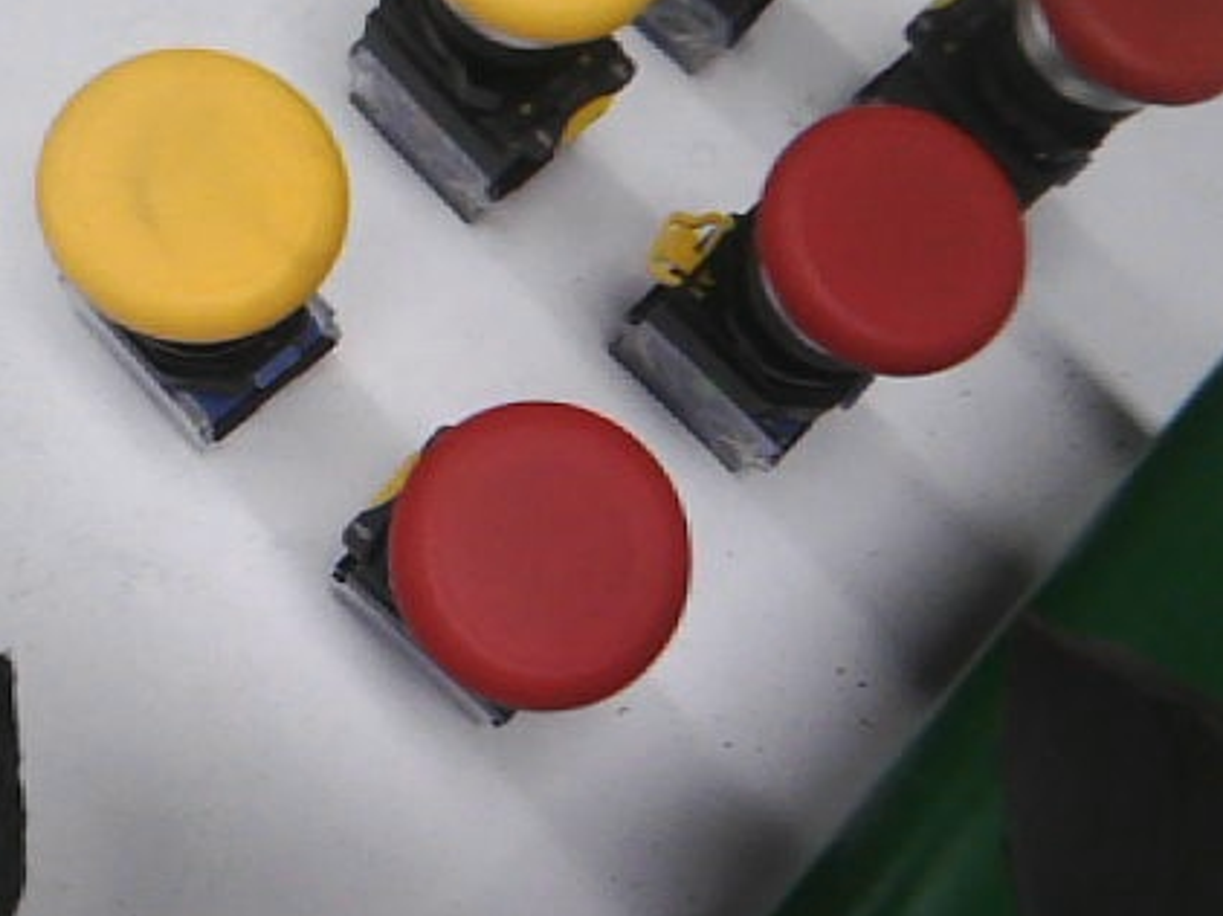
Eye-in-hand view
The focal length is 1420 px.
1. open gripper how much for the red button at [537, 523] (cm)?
around 3.7 cm
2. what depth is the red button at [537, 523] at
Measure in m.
around 0.175 m
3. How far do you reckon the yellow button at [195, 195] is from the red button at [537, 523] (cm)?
around 5.8 cm
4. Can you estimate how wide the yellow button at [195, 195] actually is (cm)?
around 3.7 cm
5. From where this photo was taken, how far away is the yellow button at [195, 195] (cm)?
around 17.5 cm
